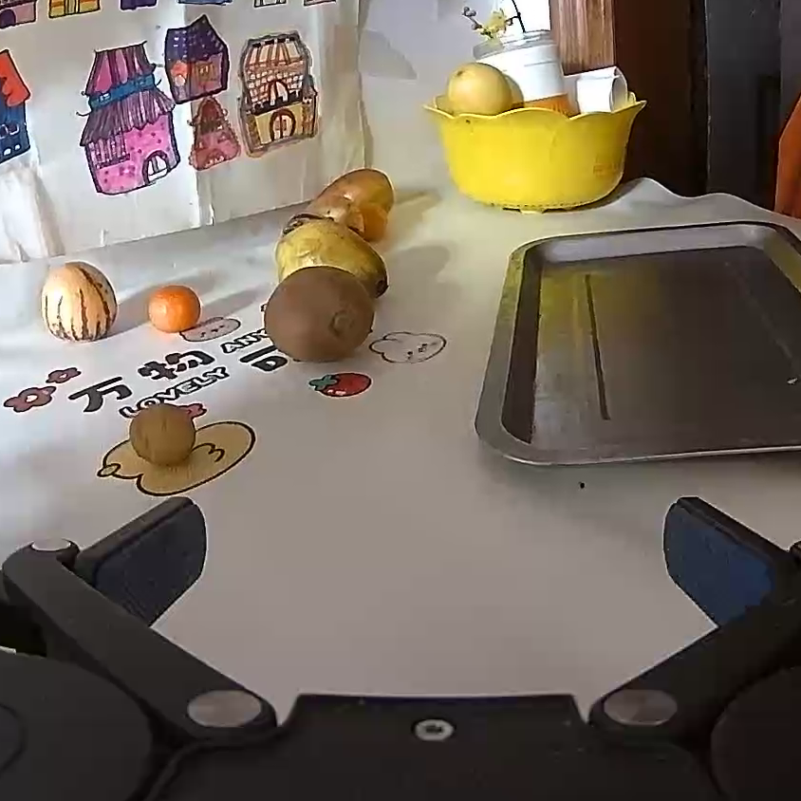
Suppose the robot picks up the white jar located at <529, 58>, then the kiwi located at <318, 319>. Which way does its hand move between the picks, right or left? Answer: left
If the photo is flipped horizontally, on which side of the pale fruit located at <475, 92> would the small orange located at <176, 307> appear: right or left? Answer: right
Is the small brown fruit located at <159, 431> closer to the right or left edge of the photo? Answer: left
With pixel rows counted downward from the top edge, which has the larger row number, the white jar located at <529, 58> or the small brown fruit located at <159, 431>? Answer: the small brown fruit
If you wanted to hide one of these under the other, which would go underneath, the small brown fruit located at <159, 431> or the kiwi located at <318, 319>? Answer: the small brown fruit
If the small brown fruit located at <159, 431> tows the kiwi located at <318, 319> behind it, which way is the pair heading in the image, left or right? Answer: left
